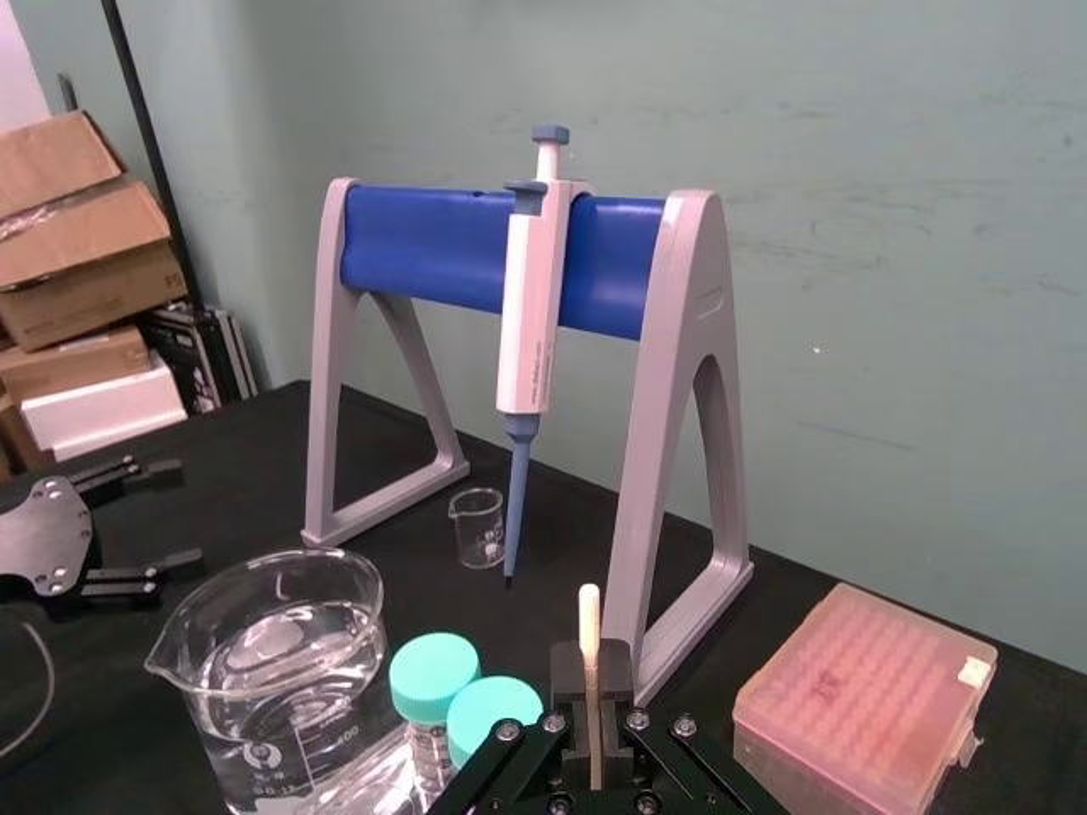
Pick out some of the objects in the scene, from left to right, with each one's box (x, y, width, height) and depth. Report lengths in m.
1. cardboard box: [0, 326, 149, 76], 1.575 m
2. cardboard box: [0, 112, 124, 107], 1.482 m
3. cardboard box: [0, 182, 187, 169], 1.559 m
4. cardboard box: [0, 394, 54, 76], 1.570 m
5. white box: [20, 353, 165, 107], 1.521 m
6. small glass beaker: [144, 548, 253, 265], 0.292 m
7. blue gray pipette stand: [302, 178, 450, 525], 0.315 m
8. bottle with teal cap: [389, 633, 92, 167], 0.251 m
9. bottle with teal cap: [447, 676, 97, 93], 0.230 m
10. small glass beaker: [448, 489, 56, 80], 0.483 m
11. pipette: [496, 126, 93, 461], 0.330 m

